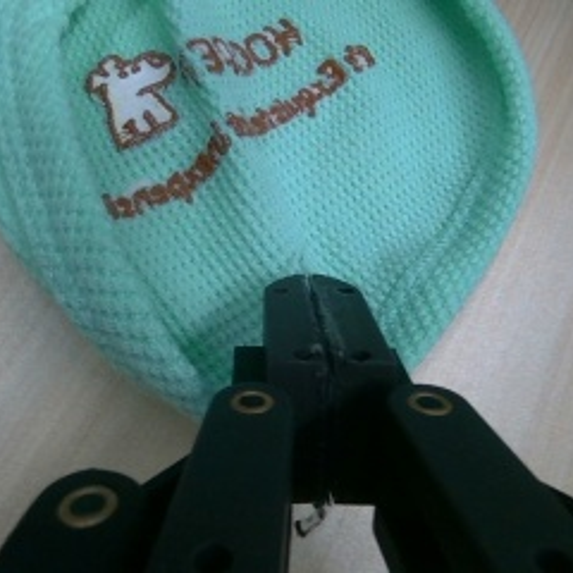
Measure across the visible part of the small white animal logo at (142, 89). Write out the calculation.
Physical size ≈ 1.8 cm
Opposite edges: (107, 108), (175, 73)
Size in the image = √((175 − 107)² + (108 − 73)²) = 76 px
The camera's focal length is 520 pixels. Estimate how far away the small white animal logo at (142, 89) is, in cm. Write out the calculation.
Distance = focal length × physical size ÷ size in the image = 520 × 1.8 ÷ 76 = 12.3 cm
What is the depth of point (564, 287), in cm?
13.1
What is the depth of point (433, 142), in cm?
13.3
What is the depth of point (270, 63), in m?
0.13
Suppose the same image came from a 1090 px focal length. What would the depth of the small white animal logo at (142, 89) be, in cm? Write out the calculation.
Distance = focal length × physical size ÷ size in the image = 1090 × 1.8 ÷ 76 = 25.8 cm
